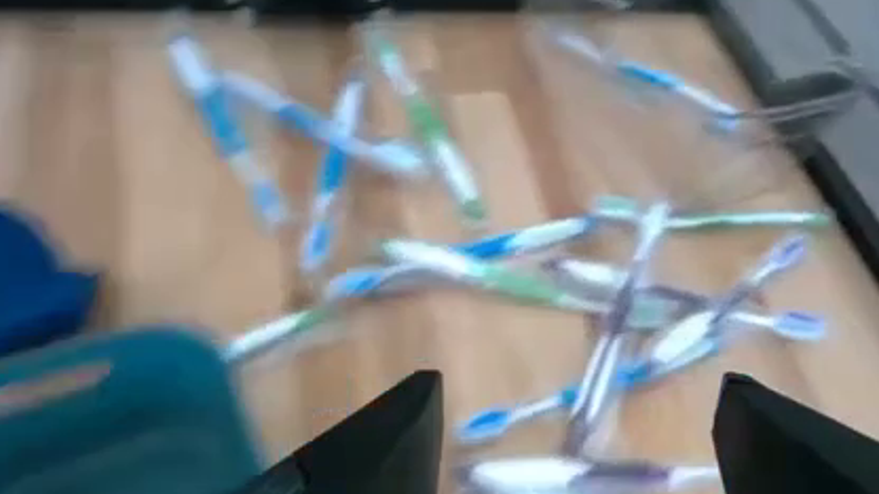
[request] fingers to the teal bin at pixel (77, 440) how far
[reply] Roughly 0.31m.
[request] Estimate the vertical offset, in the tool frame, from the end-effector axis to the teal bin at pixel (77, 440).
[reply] Down by 0.13m.
